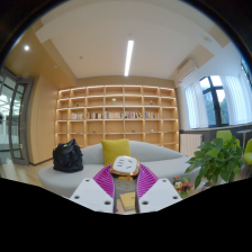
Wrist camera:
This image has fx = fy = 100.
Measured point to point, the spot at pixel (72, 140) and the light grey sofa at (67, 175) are 1.5 ft apart.
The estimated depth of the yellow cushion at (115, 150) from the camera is 4.1 ft.
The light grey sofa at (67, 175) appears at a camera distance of 2.5 ft.
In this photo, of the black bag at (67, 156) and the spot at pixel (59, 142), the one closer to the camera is the black bag at (67, 156).
